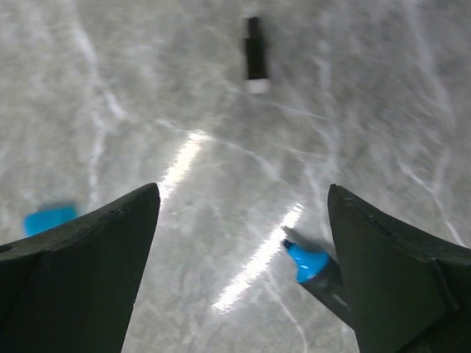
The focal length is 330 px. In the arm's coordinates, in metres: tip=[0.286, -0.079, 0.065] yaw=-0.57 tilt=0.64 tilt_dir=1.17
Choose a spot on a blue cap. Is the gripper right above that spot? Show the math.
Blue cap: at (45, 220)
Spot straight below the gripper: (257, 160)
Error right in the image ≈ -0.141 m
Error up in the image ≈ -0.042 m
Image right, in the arm's axes = (cos(yaw), sin(yaw)) = (cos(-0.57), sin(-0.57)) = (0.842, -0.540)
Image up, in the arm's axes = (-sin(yaw), cos(yaw)) = (0.540, 0.842)
Move = error right · image right + error up · image up = -0.141 · (0.842, -0.540) + (-0.042) · (0.540, 0.842) = (-0.141, 0.041) m
Target = tip + move = (0.286, -0.079) + (-0.141, 0.041) = (0.145, -0.038) m
Length of the move = √((-0.141)² + 0.041²) = 0.147 m
Lined up (within 0.02 m)? 0.147 ≥ 0.02, so no
